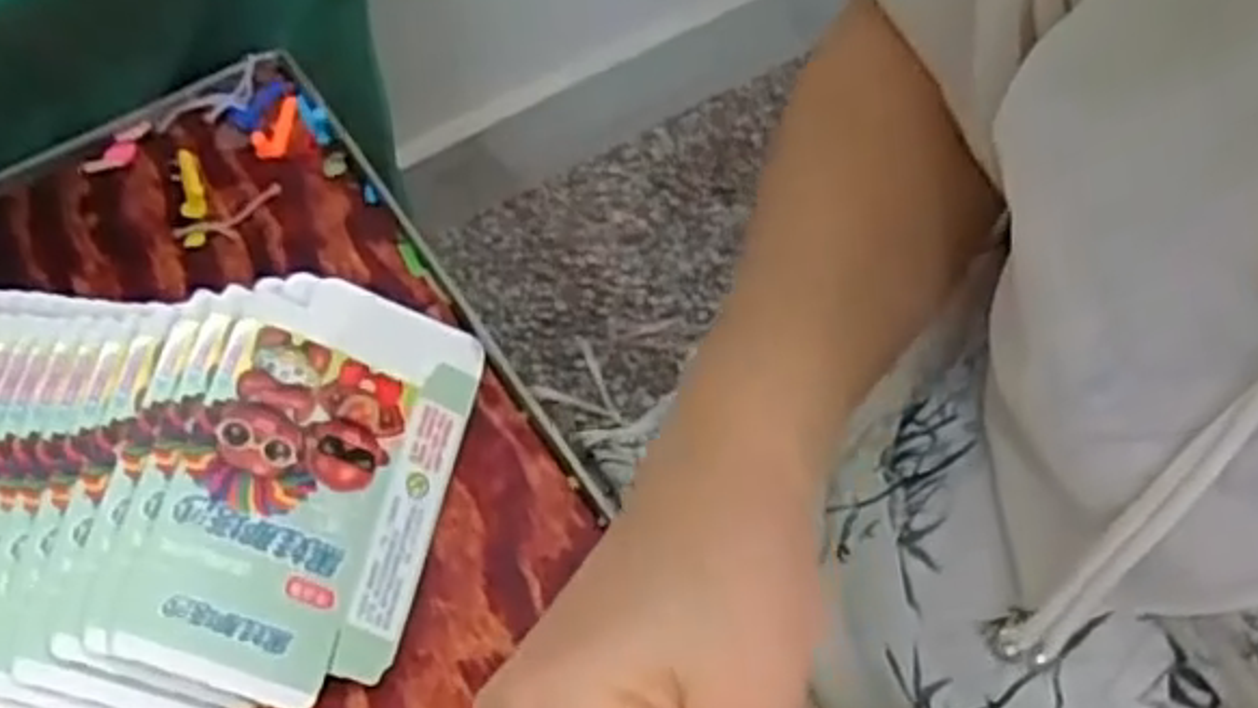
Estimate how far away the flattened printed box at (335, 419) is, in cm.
39.9
